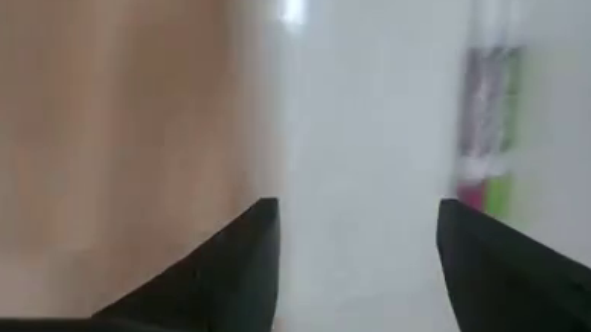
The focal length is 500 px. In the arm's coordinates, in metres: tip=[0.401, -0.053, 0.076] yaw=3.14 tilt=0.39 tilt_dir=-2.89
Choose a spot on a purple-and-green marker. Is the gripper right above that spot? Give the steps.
Purple-and-green marker: pixel (491, 105)
Where the gripper would land: (256, 124)
Gap right in the image ≈ 0.112 m
Gap up in the image ≈ -0.003 m
Image right, in the arm's axes = (cos(yaw), sin(yaw)) = (cos(3.14), sin(3.14)) = (-1.000, 0.002)
Image up, in the arm's axes = (-sin(yaw), cos(yaw)) = (-0.002, -1.000)
Move = gap right × image right + gap up × image up = 0.112 × (-1.000, 0.002) + (-0.003) × (-0.002, -1.000) = (-0.112, 0.003) m
Target = tip + move = (0.401, -0.053) + (-0.112, 0.003) = (0.289, -0.050) m
Distance to move = √((-0.112)² + 0.003²) = 0.112 m
Lined up (within 0.02 m)? 0.112 ≥ 0.02, so no
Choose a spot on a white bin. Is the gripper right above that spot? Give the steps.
White bin: pixel (401, 38)
Where the gripper would land: (256, 124)
Gap right in the image ≈ 0.062 m
Gap up in the image ≈ 0.029 m
Image right, in the arm's axes = (cos(yaw), sin(yaw)) = (cos(3.14), sin(3.14)) = (-1.000, 0.002)
Image up, in the arm's axes = (-sin(yaw), cos(yaw)) = (-0.002, -1.000)
Move = gap right × image right + gap up × image up = 0.062 × (-1.000, 0.002) + 0.029 × (-0.002, -1.000) = (-0.062, -0.029) m
Target = tip + move = (0.401, -0.053) + (-0.062, -0.029) = (0.339, -0.082) m
Distance to move = √((-0.062)² + (-0.029)²) = 0.068 m
Lined up (within 0.02 m)? 0.068 ≥ 0.02, so no
